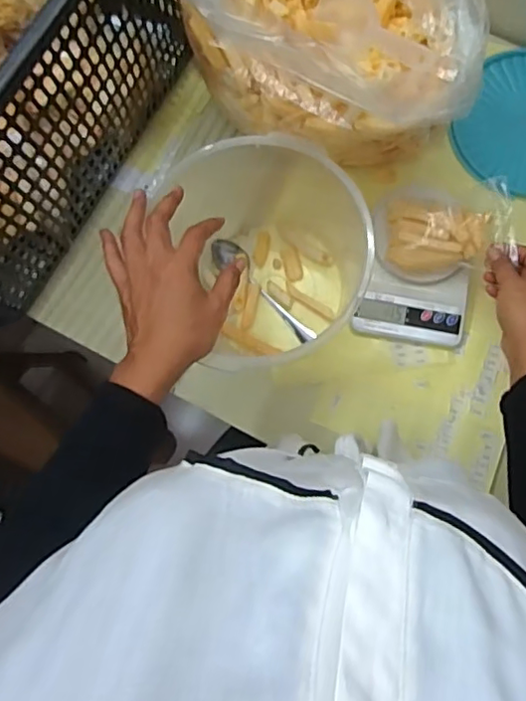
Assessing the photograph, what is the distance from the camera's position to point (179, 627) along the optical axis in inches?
9.60

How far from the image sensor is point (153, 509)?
30.6 centimetres

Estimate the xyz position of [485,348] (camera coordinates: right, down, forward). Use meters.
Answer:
(0.262, -0.008, 0.662)

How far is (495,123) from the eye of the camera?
2.262 ft

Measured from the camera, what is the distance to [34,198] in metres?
0.569

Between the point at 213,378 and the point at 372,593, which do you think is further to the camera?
the point at 213,378

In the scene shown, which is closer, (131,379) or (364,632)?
(364,632)

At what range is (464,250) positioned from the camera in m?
0.605

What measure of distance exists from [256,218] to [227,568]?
20.27 inches

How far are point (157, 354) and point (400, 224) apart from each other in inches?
12.16

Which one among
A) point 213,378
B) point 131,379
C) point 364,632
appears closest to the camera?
point 364,632

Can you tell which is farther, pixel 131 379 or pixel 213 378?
pixel 213 378

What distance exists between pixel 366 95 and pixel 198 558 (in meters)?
0.361

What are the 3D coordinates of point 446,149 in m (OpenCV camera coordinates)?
(0.232, -0.255, 0.685)

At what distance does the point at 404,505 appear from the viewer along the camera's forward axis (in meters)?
0.301

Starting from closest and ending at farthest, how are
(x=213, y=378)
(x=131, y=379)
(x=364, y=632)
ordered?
(x=364, y=632)
(x=131, y=379)
(x=213, y=378)

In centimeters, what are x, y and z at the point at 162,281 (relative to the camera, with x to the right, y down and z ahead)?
(-7.7, -6.2, 48.8)

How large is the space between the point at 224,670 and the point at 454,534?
0.122 meters

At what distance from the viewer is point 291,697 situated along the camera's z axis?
0.223m

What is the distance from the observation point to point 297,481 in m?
0.328

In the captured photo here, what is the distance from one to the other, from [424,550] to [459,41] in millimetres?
409

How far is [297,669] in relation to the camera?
232 millimetres
